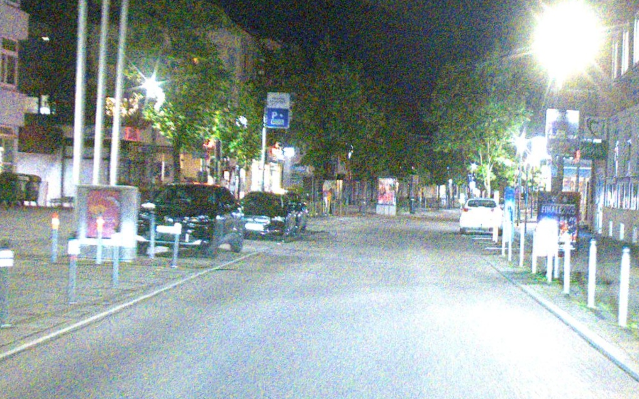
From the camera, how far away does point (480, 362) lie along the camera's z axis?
9.25 m

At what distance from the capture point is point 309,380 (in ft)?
27.1

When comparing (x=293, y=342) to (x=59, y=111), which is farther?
(x=59, y=111)

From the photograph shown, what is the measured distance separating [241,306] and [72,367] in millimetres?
4839

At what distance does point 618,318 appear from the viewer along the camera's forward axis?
12527 millimetres

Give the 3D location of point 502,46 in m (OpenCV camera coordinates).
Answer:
(10.46, -8.36, 57.45)

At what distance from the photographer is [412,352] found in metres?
9.85

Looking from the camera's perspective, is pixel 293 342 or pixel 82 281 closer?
pixel 293 342

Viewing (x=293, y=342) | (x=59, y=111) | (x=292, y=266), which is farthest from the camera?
(x=59, y=111)

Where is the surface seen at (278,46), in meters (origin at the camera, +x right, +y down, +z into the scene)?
(-2.54, -9.15, 64.02)

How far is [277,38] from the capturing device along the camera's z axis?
62.3m

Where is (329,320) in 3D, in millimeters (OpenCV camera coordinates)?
(120, 1386, 12261)

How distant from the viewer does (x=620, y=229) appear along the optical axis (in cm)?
3682

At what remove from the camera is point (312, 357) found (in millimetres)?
9370

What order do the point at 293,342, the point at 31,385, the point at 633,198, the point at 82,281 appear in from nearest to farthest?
the point at 31,385, the point at 293,342, the point at 82,281, the point at 633,198

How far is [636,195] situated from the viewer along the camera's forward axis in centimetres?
3407

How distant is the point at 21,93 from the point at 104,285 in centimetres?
3765

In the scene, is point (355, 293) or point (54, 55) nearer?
point (355, 293)

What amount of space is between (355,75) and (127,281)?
4366 cm

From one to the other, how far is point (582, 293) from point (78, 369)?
31.5 ft

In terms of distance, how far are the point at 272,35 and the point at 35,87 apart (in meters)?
14.0

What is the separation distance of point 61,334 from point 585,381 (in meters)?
5.28

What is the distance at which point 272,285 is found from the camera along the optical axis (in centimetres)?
1674
